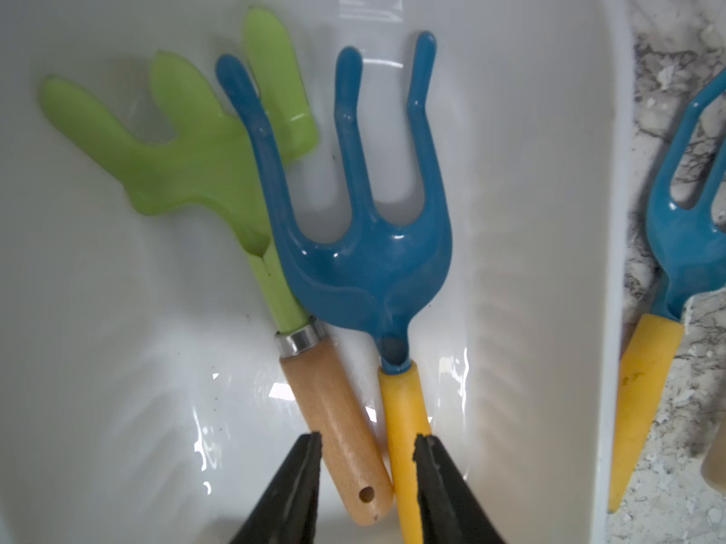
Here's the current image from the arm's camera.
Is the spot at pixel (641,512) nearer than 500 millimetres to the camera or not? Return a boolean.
True

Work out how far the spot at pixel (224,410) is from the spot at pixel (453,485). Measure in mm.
Around 110 millimetres

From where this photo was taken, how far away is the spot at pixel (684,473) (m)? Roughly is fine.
Around 0.20 metres

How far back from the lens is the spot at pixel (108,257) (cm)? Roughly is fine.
Around 12 centimetres

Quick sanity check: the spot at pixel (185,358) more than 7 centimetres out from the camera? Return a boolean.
True

